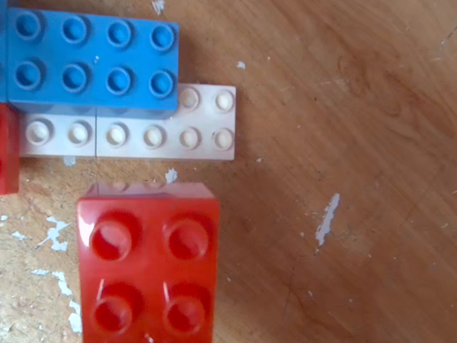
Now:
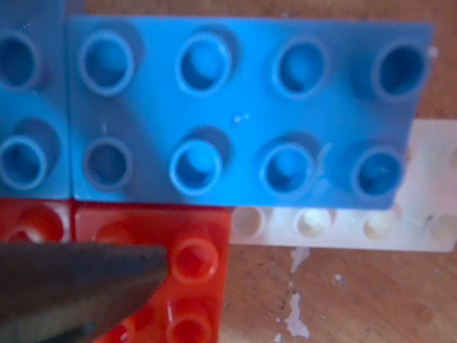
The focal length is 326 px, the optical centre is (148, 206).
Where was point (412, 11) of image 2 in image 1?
[230, 41]
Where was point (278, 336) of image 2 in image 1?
hidden
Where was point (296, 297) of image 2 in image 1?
hidden
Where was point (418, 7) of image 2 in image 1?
[233, 40]
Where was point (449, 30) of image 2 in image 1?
[249, 54]
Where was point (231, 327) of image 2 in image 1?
hidden
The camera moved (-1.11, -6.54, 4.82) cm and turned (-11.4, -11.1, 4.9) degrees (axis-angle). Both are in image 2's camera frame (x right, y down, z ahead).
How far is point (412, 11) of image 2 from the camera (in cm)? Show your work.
Match in image 1: (230, 41)
Lens distortion: small, but non-square pixels can throw off triangulation
Estimated depth ≈ 9.4 cm
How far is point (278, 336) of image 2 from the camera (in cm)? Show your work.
Match in image 1: hidden, so can't triangulate
Estimated depth ≈ 11.8 cm
